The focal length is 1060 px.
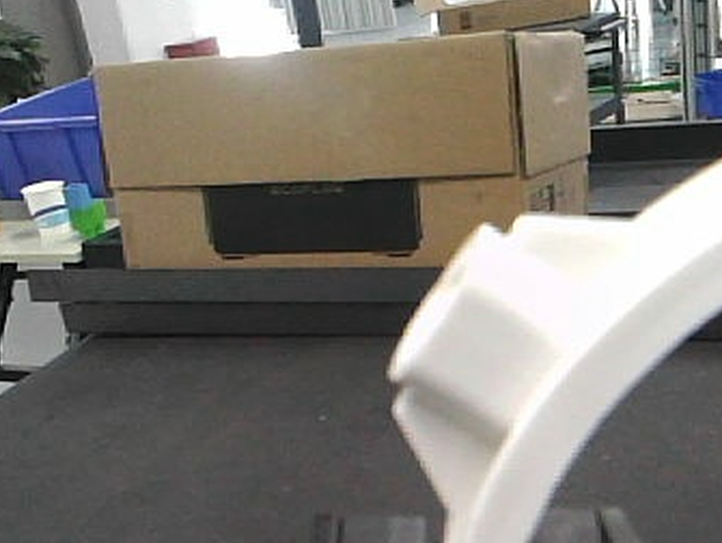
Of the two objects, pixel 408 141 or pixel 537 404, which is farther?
pixel 408 141

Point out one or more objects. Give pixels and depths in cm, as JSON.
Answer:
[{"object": "blue bin", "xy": [35, 141], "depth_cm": 188.7}]

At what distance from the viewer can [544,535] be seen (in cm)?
9.9

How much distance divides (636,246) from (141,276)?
109.3cm

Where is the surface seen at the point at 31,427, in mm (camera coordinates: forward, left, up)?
(1028, 304, -146)

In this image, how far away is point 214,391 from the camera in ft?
3.38

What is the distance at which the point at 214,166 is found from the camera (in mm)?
1106

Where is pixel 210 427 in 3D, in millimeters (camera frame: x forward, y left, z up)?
(957, 132, -139)

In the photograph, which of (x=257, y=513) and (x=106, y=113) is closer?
(x=257, y=513)

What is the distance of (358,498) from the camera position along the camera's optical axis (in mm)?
794

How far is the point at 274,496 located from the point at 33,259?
104.3 centimetres

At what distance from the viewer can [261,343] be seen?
1.12 meters

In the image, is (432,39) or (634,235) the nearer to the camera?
(634,235)

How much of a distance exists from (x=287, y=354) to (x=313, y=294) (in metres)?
0.07

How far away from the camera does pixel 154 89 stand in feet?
3.64

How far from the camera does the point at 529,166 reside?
3.253 feet

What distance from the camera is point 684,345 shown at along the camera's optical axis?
93.7 centimetres

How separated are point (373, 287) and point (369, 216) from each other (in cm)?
7.1
